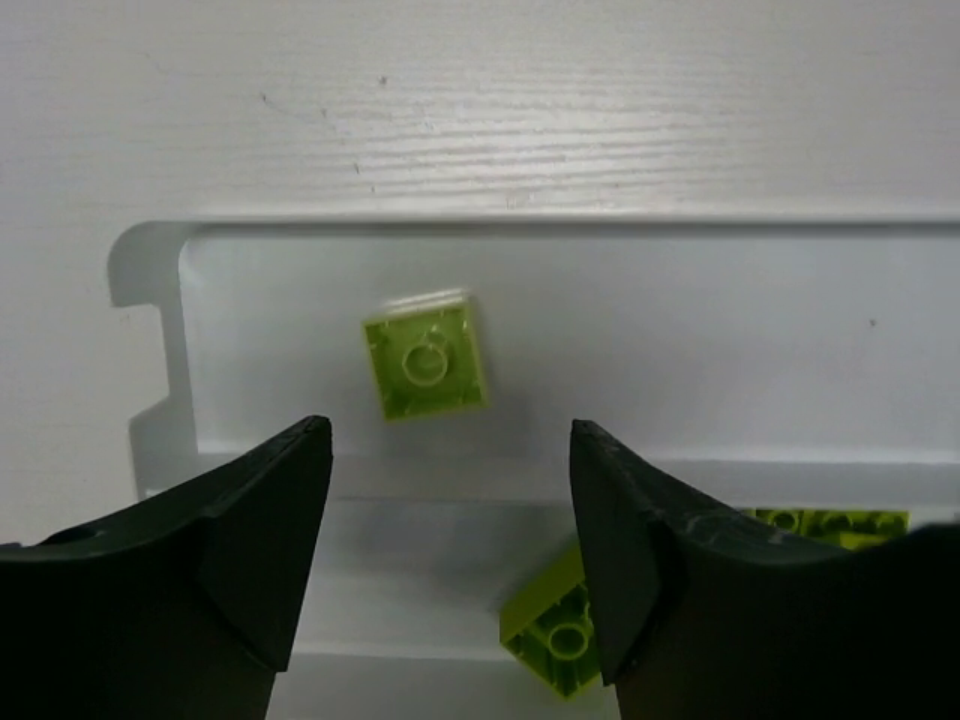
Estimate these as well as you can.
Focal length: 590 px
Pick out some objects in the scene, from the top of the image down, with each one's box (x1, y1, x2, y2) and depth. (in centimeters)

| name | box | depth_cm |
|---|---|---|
| white plastic tray | [110, 222, 960, 718] | 18.8 |
| green toy brick | [364, 302, 488, 420] | 17.3 |
| green toy brick | [802, 510, 909, 538] | 17.3 |
| green toy brick | [500, 544, 600, 699] | 18.9 |

